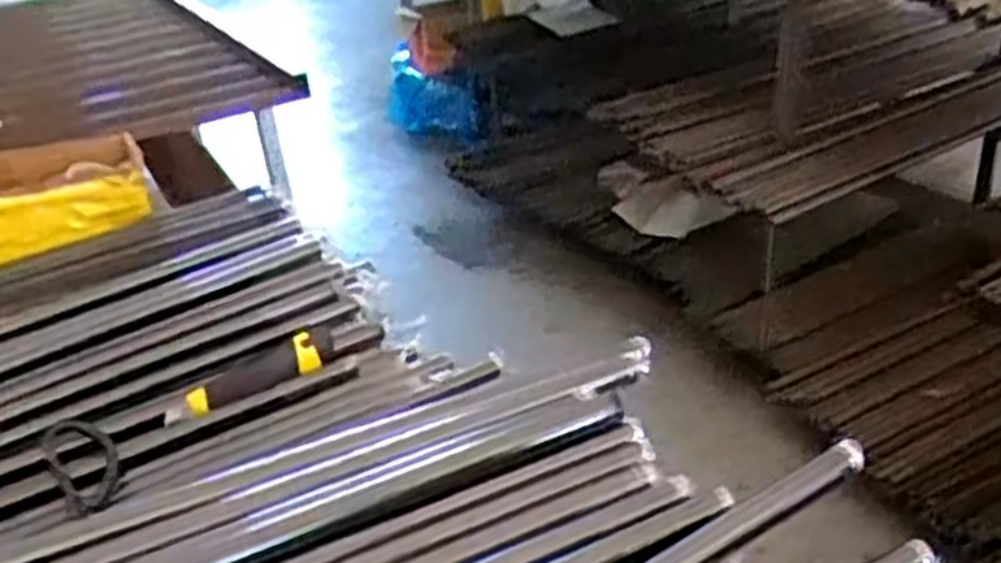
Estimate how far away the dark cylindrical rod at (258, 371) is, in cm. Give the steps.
Edges: (165, 412), (332, 348)
Physical size ≈ 15.9 cm
Size in the image = √((332 − 165)² + (412 − 348)²) = 179 px
Focal length ≈ 960 px
Depth = focal length × physical size / size in the image = 960 × 15.9 / 179 = 85.3 cm
